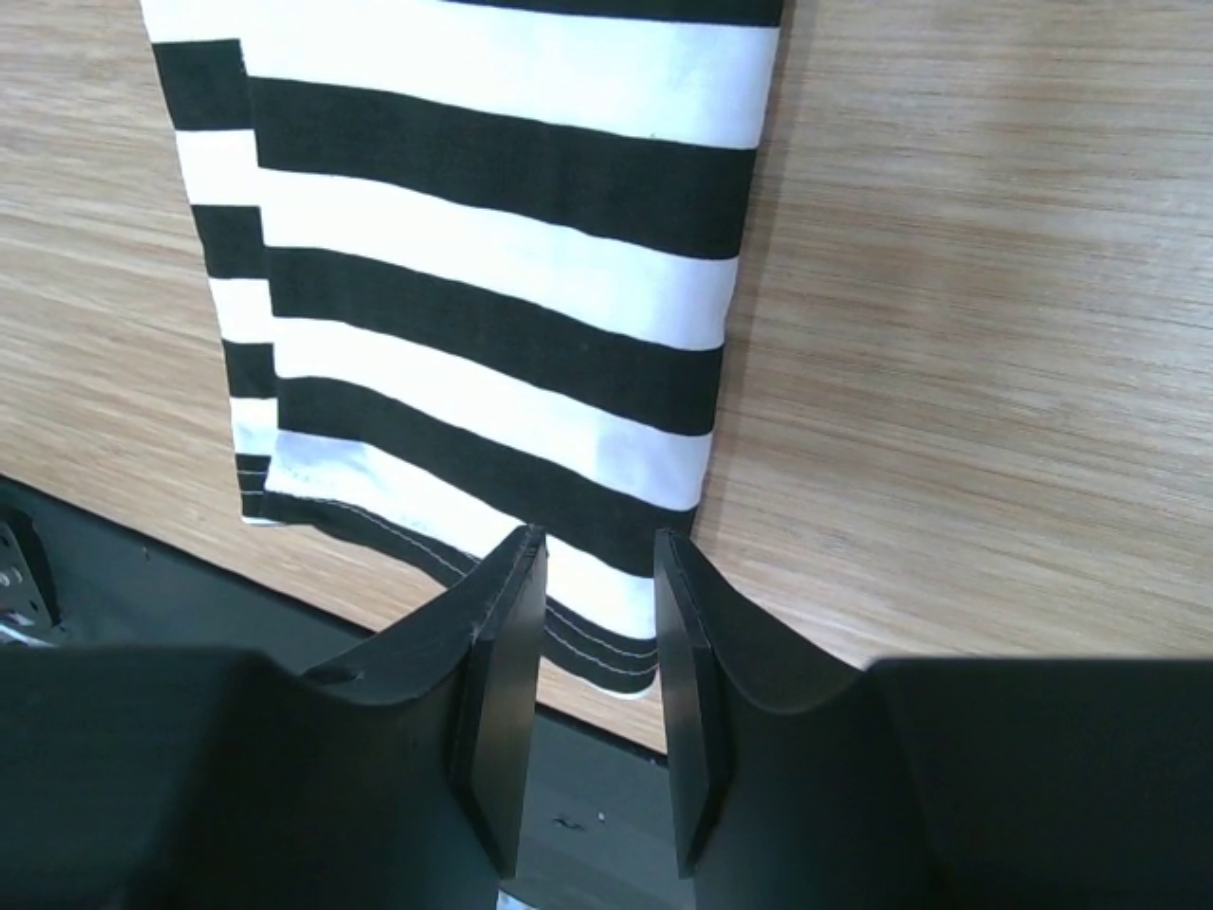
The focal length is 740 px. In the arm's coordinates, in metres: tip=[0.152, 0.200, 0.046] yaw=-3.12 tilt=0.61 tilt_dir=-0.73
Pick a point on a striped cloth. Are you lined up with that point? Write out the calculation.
Striped cloth: pixel (482, 198)
Going straight down, the gripper lands at: (643, 493)
Gap right in the image ≈ -0.040 m
Gap up in the image ≈ 0.061 m
Image right, in the arm's axes = (cos(yaw), sin(yaw)) = (cos(-3.12), sin(-3.12)) = (-1.000, -0.022)
Image up, in the arm's axes = (-sin(yaw), cos(yaw)) = (0.022, -1.000)
Move = gap right * image right + gap up * image up = -0.040 * (-1.000, -0.022) + 0.061 * (0.022, -1.000) = (0.041, -0.060) m
Goal = tip + move = (0.152, 0.200) + (0.041, -0.060) = (0.193, 0.140) m
Length of the move = sqrt(0.041^2 + (-0.060)^2) = 0.073 m
Lined up (within 0.02 m)? 0.073 >= 0.02, so no
